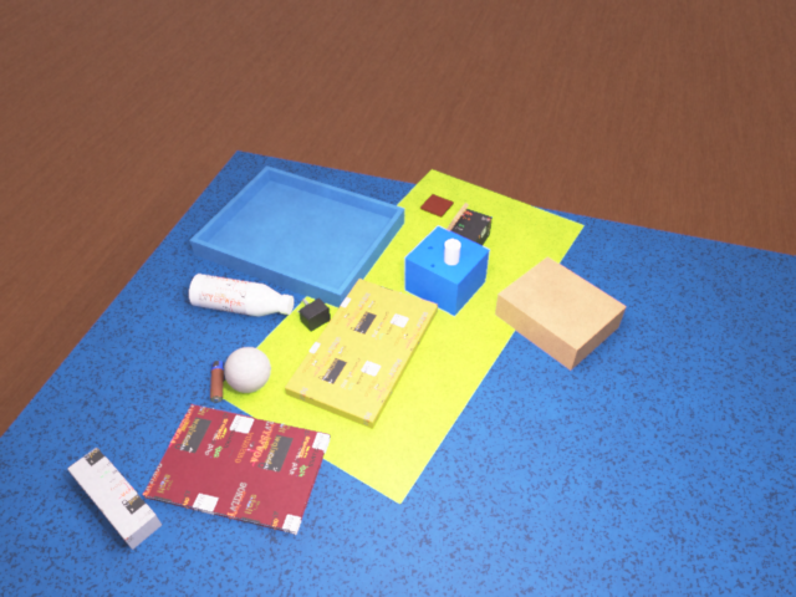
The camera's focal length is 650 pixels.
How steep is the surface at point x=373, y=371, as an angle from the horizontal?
~0°.
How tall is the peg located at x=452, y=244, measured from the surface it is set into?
~33mm.
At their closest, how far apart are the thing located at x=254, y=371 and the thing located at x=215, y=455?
~32mm.
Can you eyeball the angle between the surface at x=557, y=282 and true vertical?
~90°.
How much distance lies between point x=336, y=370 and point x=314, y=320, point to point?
~103mm.
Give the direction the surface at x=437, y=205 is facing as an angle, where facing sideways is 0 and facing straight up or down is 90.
~89°.
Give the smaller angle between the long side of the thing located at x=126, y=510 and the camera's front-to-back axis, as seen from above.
~47°.
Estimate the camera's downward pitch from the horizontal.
~47°.
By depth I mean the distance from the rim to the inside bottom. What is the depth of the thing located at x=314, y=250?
~26mm.
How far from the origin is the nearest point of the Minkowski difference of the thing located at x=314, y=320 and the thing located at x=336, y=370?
~8mm.
